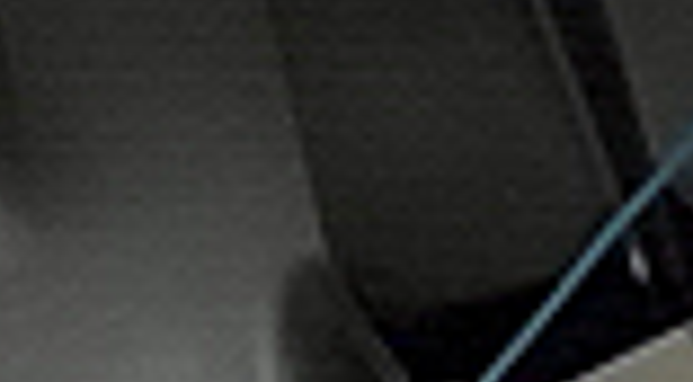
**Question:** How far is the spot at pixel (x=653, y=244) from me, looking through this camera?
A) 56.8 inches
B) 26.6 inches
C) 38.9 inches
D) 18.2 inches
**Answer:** D)

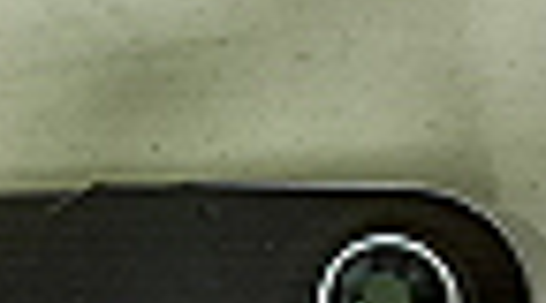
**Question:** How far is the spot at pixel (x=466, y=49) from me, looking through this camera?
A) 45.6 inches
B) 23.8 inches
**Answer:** B)

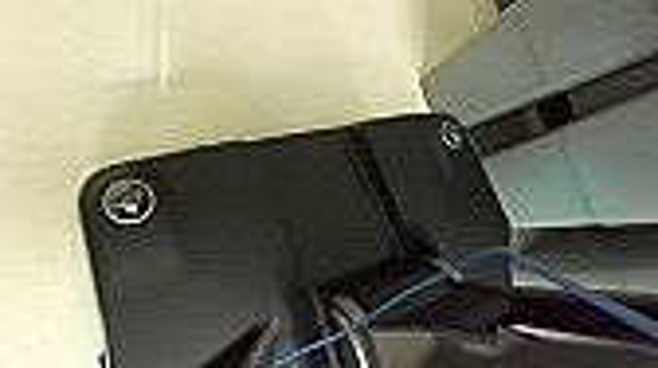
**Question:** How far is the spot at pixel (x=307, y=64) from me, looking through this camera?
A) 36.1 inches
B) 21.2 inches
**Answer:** A)

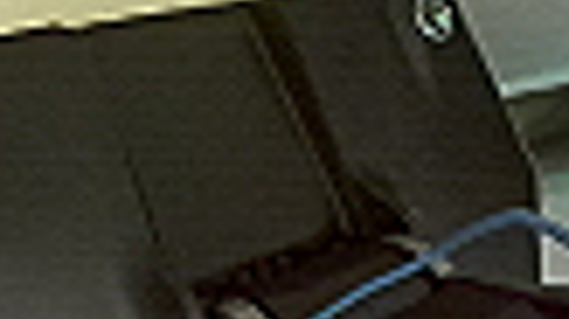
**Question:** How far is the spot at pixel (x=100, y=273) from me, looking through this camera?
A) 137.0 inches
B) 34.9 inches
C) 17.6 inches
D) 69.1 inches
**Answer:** C)

